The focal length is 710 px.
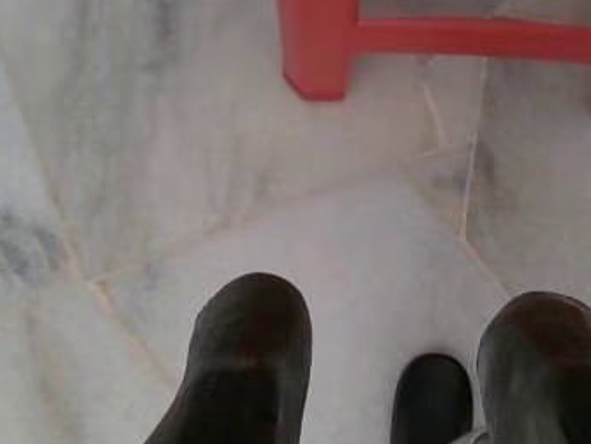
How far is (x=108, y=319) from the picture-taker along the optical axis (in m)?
0.672

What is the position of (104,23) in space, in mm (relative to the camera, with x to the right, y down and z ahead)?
(-184, -190, 716)

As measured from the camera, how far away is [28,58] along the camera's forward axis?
72.2 cm

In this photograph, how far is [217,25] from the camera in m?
0.700

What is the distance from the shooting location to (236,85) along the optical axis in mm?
688

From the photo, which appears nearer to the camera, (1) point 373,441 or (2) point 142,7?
(1) point 373,441

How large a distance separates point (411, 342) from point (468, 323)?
0.182ft

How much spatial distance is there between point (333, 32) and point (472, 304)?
0.271 meters

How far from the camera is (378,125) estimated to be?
66.5 cm

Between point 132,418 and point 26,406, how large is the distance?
0.104 metres

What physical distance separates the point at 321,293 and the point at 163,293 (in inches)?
5.87

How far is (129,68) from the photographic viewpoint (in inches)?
27.79

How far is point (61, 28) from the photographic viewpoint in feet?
2.369

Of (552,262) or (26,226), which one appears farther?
(26,226)

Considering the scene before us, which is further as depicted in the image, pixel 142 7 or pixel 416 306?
pixel 142 7

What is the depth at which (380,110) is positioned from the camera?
0.667 m

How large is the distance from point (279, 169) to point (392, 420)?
0.837 ft

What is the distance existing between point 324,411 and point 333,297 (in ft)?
0.348

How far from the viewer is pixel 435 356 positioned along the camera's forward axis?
2.036 ft

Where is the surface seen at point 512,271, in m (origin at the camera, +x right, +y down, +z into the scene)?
(0.198, 0.045, 0.632)

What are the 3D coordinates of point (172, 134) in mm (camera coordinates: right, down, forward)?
(-117, -82, 690)
